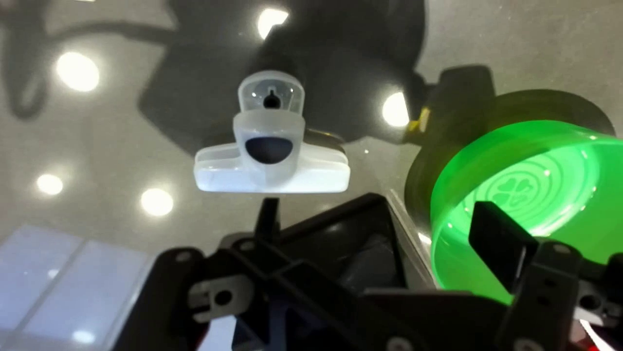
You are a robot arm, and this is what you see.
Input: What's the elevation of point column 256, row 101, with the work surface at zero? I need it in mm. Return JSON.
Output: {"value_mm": 16}
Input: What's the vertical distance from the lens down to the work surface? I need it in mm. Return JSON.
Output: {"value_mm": 185}
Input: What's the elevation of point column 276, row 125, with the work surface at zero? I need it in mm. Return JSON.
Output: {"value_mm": 38}
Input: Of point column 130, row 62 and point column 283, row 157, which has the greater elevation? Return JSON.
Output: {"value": "point column 283, row 157"}
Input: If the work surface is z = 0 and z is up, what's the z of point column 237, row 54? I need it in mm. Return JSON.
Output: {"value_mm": 0}
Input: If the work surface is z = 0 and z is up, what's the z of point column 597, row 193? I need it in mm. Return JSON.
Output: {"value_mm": 15}
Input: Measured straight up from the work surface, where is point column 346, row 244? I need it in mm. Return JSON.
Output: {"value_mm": 33}
